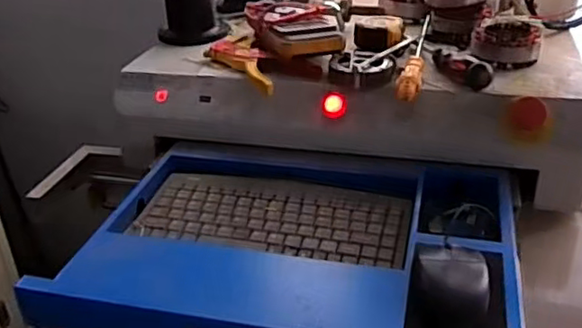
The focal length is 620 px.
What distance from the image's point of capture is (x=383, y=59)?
761 millimetres

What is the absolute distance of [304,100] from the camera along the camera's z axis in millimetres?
751

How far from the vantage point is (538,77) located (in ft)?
2.453

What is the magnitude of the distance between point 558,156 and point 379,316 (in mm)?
299

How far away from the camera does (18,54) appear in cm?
189.3

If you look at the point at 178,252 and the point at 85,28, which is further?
the point at 85,28

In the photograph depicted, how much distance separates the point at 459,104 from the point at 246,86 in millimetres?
263

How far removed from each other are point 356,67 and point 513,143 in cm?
20.0

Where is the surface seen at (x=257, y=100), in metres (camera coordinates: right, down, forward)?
(-0.042, -0.080, 0.774)

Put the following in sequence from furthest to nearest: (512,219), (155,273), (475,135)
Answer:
(475,135) > (512,219) > (155,273)

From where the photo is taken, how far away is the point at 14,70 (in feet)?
6.339

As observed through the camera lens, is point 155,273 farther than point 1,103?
No

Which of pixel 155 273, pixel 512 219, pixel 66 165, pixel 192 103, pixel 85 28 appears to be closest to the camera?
pixel 155 273

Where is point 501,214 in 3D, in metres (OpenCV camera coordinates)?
(0.220, 0.052, 0.643)

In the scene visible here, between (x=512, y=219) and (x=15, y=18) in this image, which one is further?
(x=15, y=18)

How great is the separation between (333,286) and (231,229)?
14.3 cm

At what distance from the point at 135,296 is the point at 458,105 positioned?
0.411m

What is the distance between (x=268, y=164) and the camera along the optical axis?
78.9 centimetres

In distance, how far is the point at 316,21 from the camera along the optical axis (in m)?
0.832

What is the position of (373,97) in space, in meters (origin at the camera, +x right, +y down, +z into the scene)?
(0.098, -0.079, 0.734)

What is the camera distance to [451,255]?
53.8 cm

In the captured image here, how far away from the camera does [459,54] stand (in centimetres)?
75.2

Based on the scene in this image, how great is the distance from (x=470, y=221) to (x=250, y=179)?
0.263 metres
